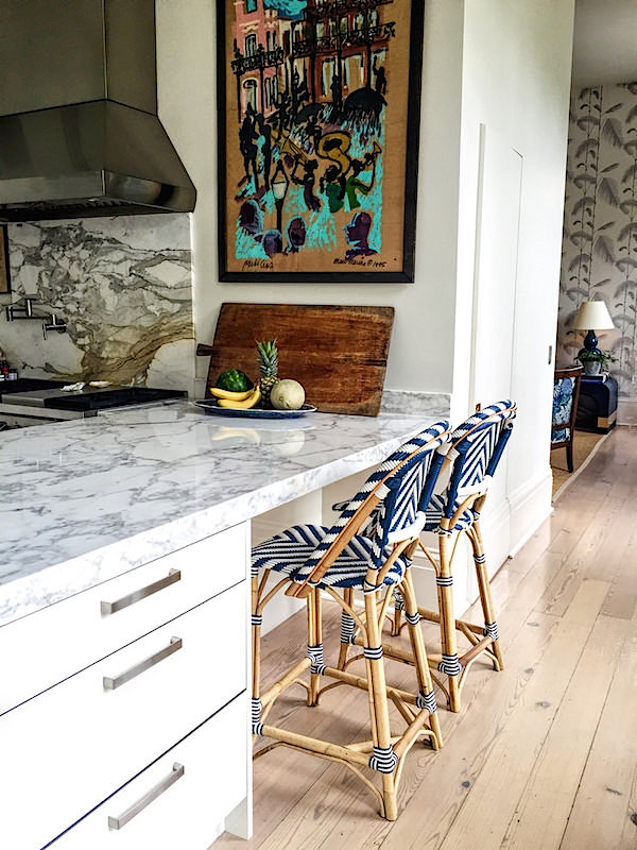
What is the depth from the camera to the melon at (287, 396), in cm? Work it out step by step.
Edges: (269, 395), (305, 395)
Real span parallel to the image plane ≈ 14.0 cm
Span in the image = 305 − 269 = 36 px
Focal length ≈ 710 px
Depth = focal length × real span / span in the image = 710 × 14.0 / 36 = 276.1 cm
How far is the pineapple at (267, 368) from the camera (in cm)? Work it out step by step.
Edges: (266, 340), (269, 404)
Real span parallel to the image plane ≈ 26.9 cm
Span in the image = √((269 − 266)² + (404 − 340)²) = 64 px
Depth = focal length × real span / span in the image = 710 × 26.9 / 64 = 298.4 cm
